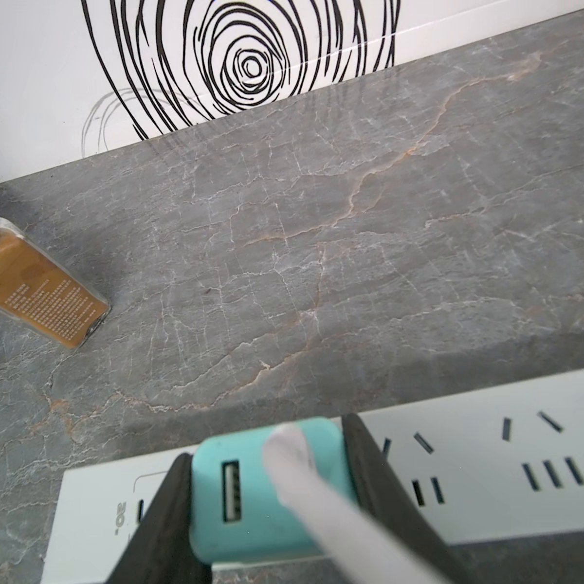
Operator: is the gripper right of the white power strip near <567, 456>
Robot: Nope
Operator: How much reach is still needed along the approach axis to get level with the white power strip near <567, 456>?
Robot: 1.3 cm
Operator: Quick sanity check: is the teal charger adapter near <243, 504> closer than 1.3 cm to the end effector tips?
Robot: Nope
